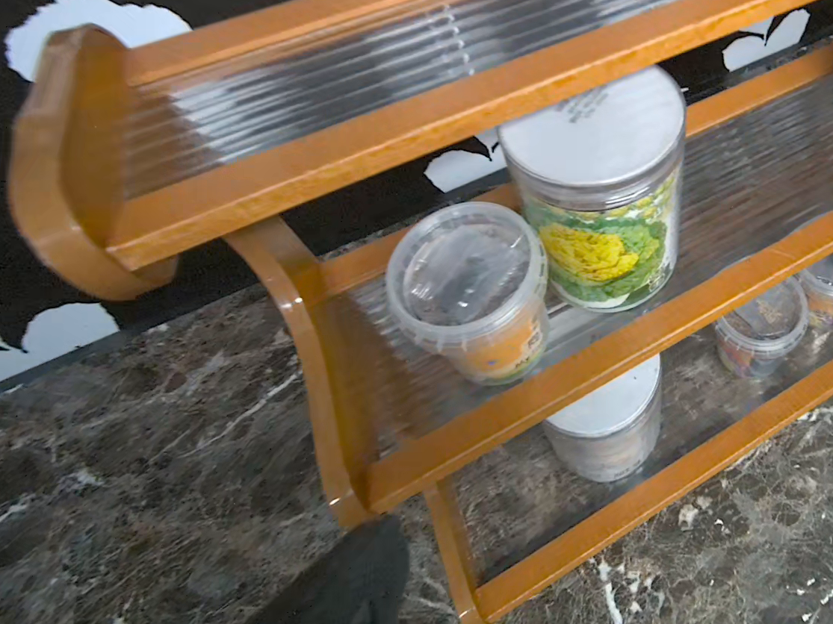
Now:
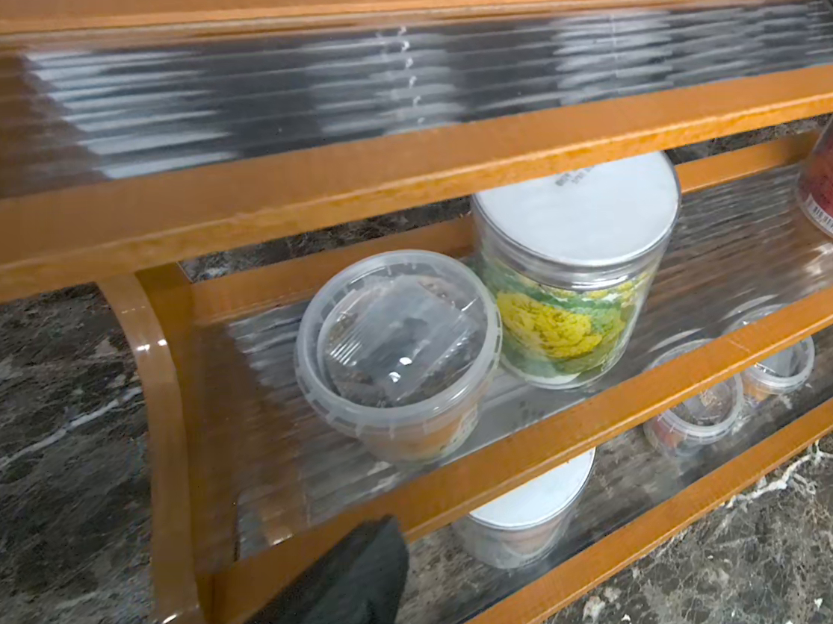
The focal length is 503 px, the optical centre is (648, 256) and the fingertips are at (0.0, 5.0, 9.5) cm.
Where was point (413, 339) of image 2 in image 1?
[475, 273]
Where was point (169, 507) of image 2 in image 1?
[323, 423]
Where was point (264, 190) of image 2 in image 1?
[324, 152]
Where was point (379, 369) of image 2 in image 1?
[450, 300]
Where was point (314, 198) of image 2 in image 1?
[358, 152]
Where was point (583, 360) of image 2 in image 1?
[627, 281]
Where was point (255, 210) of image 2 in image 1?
[319, 167]
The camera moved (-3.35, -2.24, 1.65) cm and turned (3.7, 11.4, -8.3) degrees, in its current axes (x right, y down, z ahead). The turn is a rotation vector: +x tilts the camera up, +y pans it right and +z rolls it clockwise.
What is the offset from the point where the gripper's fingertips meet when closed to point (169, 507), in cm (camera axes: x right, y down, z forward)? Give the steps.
Same point in image 1: (323, 423)
Lens distortion: small
Without the rotation = (323, 423) rotated by (-3.7, -11.4, 8.3) degrees = (117, 426)
Parallax in y = 426 − 507 = -81 px
Pixels from centre = 426 − 256 = 170 px
Depth = (focal length × move down − pixels from centre × move ahead) / parallax = (503 × (-2.24) − 170 × 1.65) / (-81) = (-1126.72 − 280.5) / (-81) = -1407.22 / (-81) = 17.4 cm
Right of the camera ≈ -16.6 cm
Down from the camera ≈ 8.2 cm
Offset = (right, down, depth) − fingertips = (-16.6, 8.2, 17.4) − (0.0, 5.0, 9.5) = (-16.6, 3.2, 7.9) cm
Between the fingers? no
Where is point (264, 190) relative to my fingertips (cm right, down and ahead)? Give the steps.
Same point in image 1: (324, 152)
Lens distortion: small
Without the rotation = (324, 152) rotated by (-3.7, -11.4, 8.3) degrees = (187, 111)
Parallax in y = 111 − 190 = -79 px
Pixels from centre = 111 − 256 = -145 px
Depth = (focal length × move down − pixels from centre × move ahead) / parallax = (503 × (-2.24) − (-145) × 1.65) / (-79) = (-1126.72 − (-239.25)) / (-79) = -887.47 / (-79) = 11.2 cm
Right of the camera = (x − centre x) × depth / focal length = (264 − 648) × 11.2 / 503 = -8.6 cm
Down from the camera = (y − centre y) × depth / focal length = (190 − 256) × 11.2 / 503 = -1.5 cm
Offset = (right, down, depth) − fingertips = (-8.6, -1.5, 11.2) − (0.0, 5.0, 9.5) = (-8.6, -6.5, 1.7) cm
Between the fingers? no
